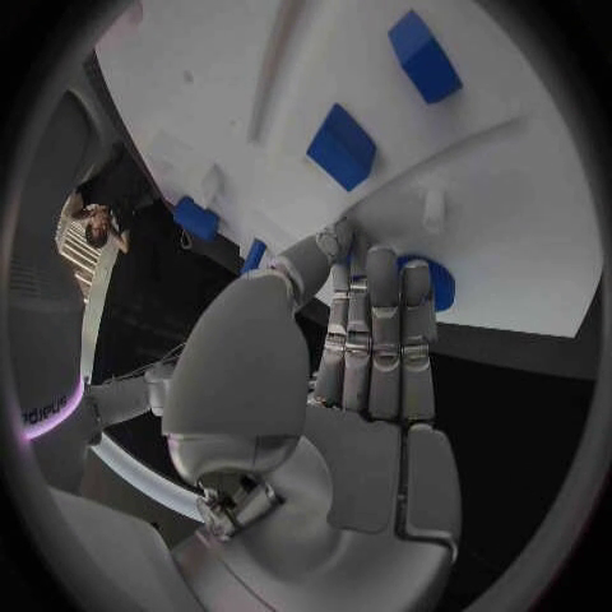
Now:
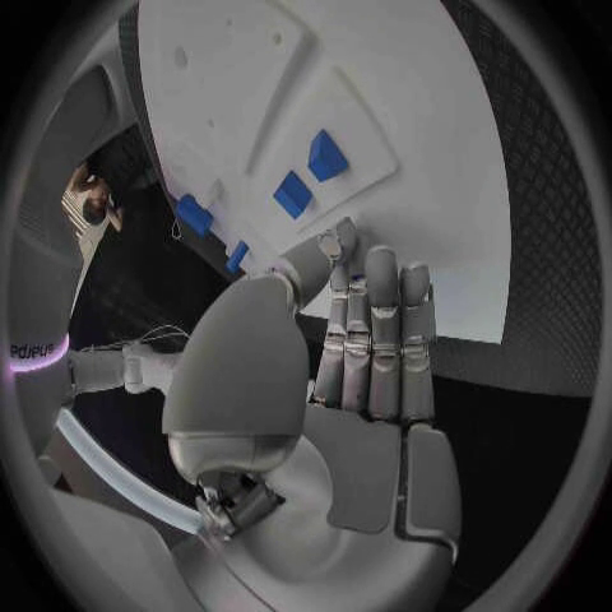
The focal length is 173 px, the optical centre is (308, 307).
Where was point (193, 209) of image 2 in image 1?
[193, 212]
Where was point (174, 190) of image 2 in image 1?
[169, 195]
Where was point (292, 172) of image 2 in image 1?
[339, 107]
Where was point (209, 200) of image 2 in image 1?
[210, 197]
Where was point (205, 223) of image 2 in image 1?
[211, 225]
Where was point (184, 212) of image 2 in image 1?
[183, 218]
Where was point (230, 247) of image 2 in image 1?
[244, 248]
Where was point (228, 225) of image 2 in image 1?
[237, 221]
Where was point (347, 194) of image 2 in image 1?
[439, 142]
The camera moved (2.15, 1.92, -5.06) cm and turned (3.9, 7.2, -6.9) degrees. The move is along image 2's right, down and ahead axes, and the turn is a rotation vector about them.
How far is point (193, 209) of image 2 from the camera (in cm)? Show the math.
Same point in image 1: (193, 212)
Lens distortion: too large to triangulate
Estimated depth ~ 23.0 cm
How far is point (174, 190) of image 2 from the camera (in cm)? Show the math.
Same point in image 1: (169, 195)
Lens distortion: too large to triangulate
Estimated depth ~ 24.9 cm
